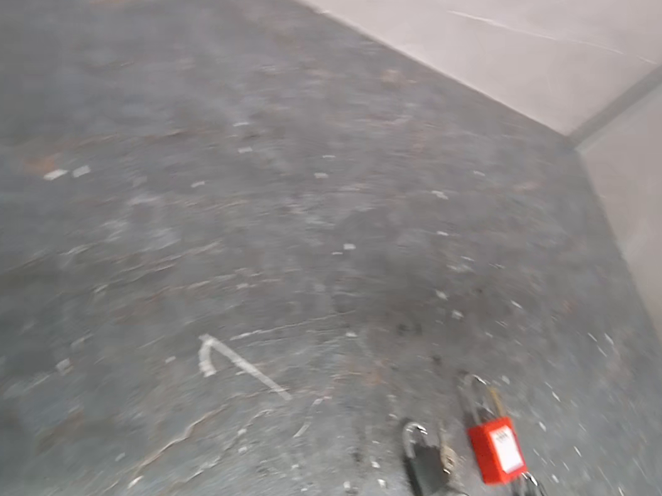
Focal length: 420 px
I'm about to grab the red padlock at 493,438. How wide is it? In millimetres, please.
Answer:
42 millimetres
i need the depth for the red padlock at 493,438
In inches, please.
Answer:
14.2 inches
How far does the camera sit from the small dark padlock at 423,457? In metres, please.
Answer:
0.321 metres
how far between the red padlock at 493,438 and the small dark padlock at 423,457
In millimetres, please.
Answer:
79 millimetres
